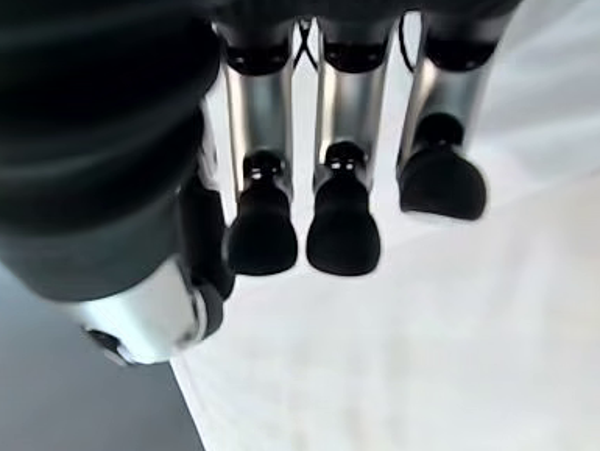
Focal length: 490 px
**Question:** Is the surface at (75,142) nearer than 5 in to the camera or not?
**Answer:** Yes.

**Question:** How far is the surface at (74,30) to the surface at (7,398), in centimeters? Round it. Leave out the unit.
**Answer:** 177

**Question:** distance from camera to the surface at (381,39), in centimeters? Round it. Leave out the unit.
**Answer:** 11

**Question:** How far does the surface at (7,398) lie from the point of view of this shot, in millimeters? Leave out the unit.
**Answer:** 1472

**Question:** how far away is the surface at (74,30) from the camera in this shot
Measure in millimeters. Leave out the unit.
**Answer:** 53

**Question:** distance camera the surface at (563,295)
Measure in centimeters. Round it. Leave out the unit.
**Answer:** 19

